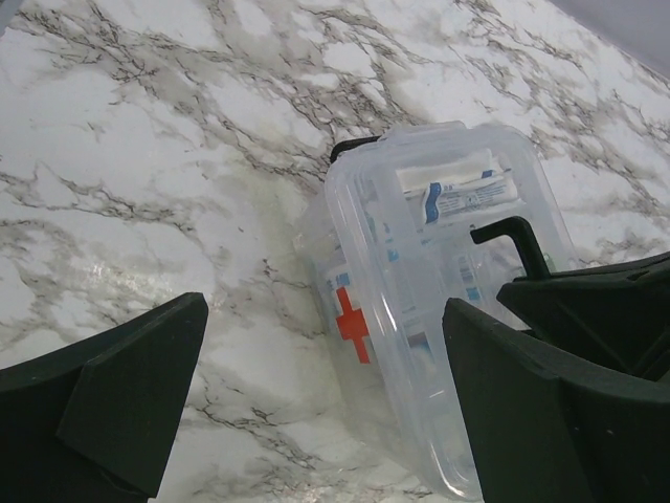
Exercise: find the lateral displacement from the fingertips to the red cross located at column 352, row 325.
17 millimetres right
